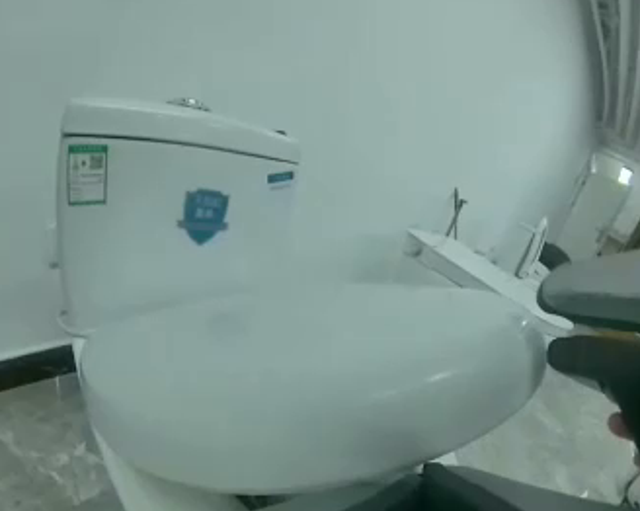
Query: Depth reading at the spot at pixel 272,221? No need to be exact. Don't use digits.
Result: Fifty centimetres.
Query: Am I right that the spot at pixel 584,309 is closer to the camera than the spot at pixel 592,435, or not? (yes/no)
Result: Yes.
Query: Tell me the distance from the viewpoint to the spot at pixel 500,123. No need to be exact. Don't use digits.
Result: One hundred fifty centimetres.
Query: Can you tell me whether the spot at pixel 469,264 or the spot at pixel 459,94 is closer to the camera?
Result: The spot at pixel 469,264.
